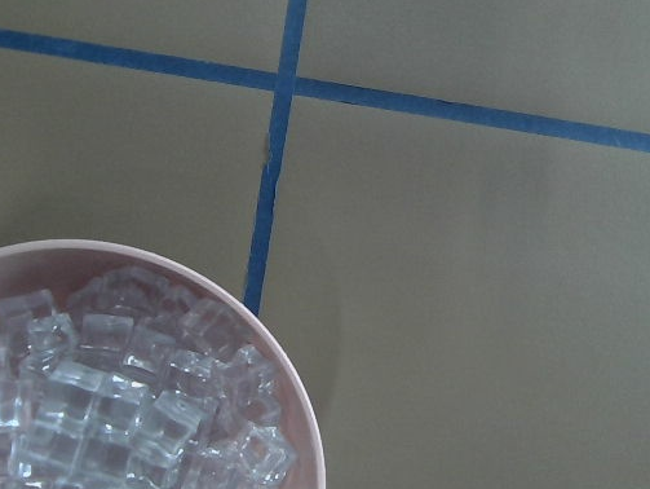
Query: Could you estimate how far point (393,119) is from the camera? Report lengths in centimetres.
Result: The camera is 33.7 cm from point (393,119).
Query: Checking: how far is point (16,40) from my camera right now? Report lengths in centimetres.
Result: Around 33.4 cm.
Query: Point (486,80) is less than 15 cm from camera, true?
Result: no
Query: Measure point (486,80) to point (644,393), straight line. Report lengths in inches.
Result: Best guess: 8.0 in.
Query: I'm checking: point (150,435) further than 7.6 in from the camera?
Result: yes
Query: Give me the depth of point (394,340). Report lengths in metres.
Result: Approximately 0.338 m.
